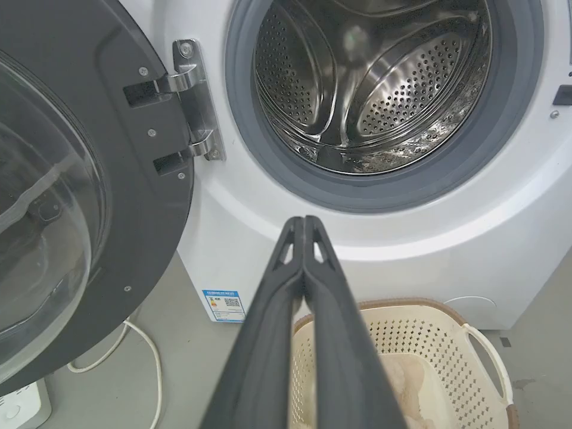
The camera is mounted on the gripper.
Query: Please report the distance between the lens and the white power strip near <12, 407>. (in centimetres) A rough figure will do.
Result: 54 cm.
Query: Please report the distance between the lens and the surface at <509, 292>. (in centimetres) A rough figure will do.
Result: 46 cm.
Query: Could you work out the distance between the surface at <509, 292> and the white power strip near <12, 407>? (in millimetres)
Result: 904 mm.
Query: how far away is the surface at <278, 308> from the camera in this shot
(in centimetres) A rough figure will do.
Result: 7 cm.
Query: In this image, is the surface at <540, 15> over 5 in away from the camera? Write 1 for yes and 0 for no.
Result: 1
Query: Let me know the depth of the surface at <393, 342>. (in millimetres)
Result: 530 mm.
